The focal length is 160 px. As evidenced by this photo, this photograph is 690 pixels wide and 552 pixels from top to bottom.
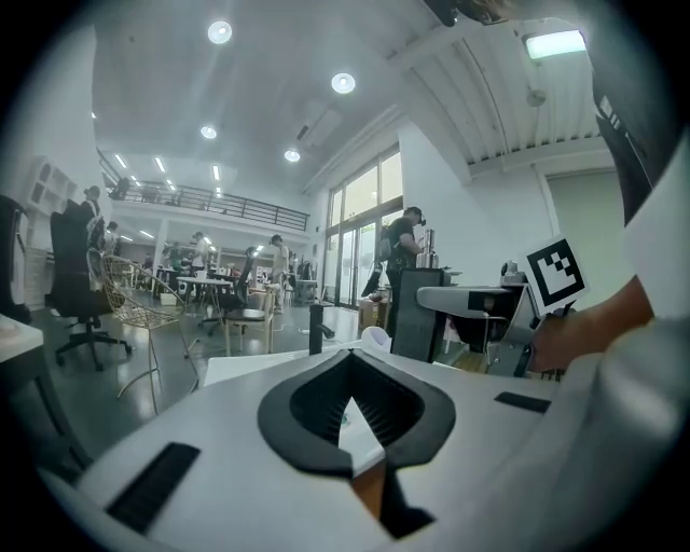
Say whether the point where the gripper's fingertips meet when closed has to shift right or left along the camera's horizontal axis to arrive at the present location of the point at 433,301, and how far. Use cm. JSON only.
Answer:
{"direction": "right", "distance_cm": 8.8}

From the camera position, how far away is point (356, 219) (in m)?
4.49

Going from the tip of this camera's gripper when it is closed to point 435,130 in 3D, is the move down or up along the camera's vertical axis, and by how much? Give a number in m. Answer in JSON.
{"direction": "up", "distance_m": 1.610}

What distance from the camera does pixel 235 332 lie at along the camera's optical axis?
174.2cm

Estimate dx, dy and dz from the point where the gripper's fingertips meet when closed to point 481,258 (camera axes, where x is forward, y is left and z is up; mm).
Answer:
(1783, -1868, 261)

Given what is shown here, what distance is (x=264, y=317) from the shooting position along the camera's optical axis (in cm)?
115.0

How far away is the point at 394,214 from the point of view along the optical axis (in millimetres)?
3516

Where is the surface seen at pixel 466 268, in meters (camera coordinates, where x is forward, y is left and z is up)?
(2.054, -1.729, 0.059)

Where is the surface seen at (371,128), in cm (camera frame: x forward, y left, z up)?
(332.5, -62.4, 368.4)

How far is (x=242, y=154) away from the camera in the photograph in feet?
14.04

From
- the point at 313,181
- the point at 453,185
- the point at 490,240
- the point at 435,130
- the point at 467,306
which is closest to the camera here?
the point at 467,306

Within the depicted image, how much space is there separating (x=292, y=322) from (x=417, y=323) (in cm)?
271.3

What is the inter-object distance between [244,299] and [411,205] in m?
3.15

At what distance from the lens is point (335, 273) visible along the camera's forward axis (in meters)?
5.13

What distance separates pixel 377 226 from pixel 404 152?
1813 millimetres

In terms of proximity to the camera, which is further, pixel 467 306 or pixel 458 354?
pixel 458 354

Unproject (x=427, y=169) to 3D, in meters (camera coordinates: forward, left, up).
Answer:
(2.548, -1.494, 1.922)

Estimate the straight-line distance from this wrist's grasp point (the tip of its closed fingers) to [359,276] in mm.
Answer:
4208

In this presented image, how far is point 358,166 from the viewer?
4682 mm

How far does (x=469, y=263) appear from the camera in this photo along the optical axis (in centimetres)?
202.3

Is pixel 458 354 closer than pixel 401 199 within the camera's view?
Yes

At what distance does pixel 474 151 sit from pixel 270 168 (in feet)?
20.25

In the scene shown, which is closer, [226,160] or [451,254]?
[451,254]

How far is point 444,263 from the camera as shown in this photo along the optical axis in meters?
2.32

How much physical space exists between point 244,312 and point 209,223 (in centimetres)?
480.6

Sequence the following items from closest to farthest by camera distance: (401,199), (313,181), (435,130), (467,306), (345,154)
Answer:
(467,306) → (435,130) → (401,199) → (345,154) → (313,181)

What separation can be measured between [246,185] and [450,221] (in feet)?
20.61
